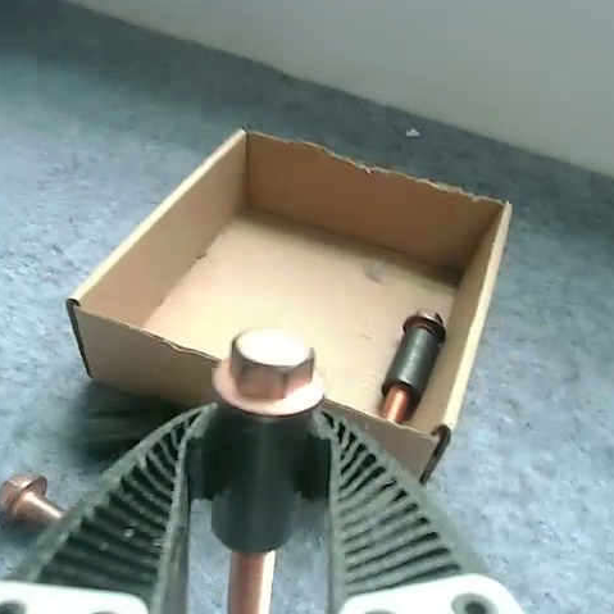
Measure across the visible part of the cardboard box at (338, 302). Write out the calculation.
True span ≈ 15.1 cm
Opposite edges: (125, 240), (477, 343)
Span in pixels = √((477 − 125)² + (343 − 240)²) = 367 px
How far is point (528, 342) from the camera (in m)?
0.29
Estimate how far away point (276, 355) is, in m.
0.11
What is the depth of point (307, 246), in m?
0.33
